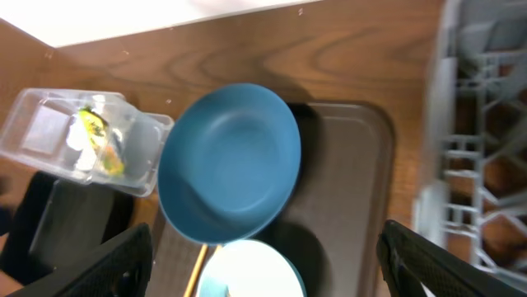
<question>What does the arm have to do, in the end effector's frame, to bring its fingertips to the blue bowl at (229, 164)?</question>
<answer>Move the gripper 46 millimetres to the left, 105 millimetres down and 255 millimetres forward.</answer>
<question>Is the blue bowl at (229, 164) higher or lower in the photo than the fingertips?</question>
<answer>In the photo, the blue bowl at (229, 164) appears higher than the fingertips.</answer>
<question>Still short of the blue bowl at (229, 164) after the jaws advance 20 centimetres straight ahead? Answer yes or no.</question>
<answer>yes</answer>
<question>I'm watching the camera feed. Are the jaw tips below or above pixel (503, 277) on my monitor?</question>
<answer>In the photo, the jaw tips are above pixel (503, 277).</answer>
